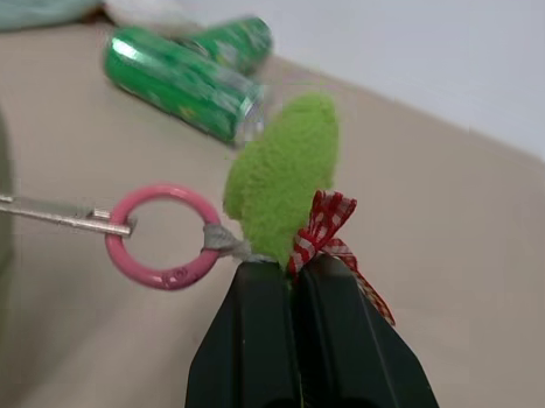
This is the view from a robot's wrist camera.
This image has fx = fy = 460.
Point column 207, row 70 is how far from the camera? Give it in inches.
I'd estimate 15.1 inches.

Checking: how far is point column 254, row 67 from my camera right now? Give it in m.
0.542 metres or so.

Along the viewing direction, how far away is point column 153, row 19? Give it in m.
Approximately 0.508 metres.

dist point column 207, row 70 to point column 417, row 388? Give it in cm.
That's roughly 35.6 centimetres.

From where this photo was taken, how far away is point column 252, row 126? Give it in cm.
40.1 centimetres, roughly.

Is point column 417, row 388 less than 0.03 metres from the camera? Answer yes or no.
No

